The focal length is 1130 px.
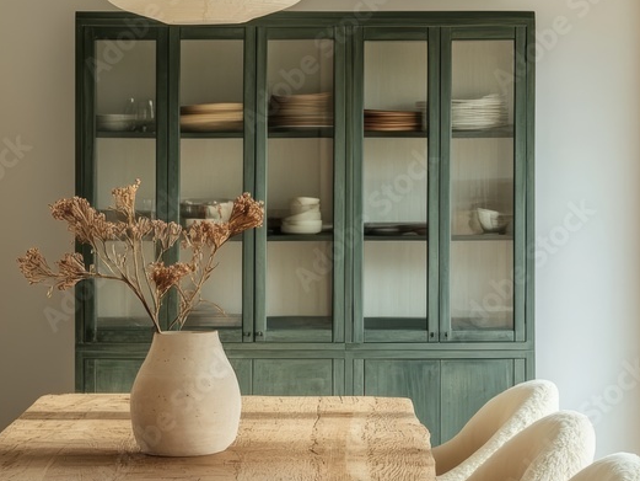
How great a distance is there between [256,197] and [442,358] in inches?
36.0

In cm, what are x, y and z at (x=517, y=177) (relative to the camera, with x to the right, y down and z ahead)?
(72, -23, 422)

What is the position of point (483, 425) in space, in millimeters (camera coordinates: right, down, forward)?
(448, 508, 3145)

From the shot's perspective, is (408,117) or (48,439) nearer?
(48,439)

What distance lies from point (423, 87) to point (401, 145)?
226 millimetres

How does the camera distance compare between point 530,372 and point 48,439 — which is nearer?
point 48,439

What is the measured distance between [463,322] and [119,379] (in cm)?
129

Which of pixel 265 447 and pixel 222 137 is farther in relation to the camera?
pixel 222 137

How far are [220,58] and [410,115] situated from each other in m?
0.74

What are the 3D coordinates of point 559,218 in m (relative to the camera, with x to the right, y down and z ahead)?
(0.97, -0.09, 4.68)

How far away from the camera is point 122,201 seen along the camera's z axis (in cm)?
225

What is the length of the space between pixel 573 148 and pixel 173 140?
165 cm

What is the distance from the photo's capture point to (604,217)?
4.69 metres

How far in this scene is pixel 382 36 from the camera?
13.8ft

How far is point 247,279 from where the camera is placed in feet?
13.7

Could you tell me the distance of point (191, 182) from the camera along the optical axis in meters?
4.16

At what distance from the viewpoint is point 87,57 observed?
13.4 feet

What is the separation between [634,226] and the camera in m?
4.70

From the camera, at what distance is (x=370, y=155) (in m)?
4.23

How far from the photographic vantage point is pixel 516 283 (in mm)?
4227

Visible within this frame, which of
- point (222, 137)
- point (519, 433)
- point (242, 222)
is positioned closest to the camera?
point (242, 222)

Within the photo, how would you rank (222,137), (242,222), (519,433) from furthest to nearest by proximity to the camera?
(222,137) → (519,433) → (242,222)

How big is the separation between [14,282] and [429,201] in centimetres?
171
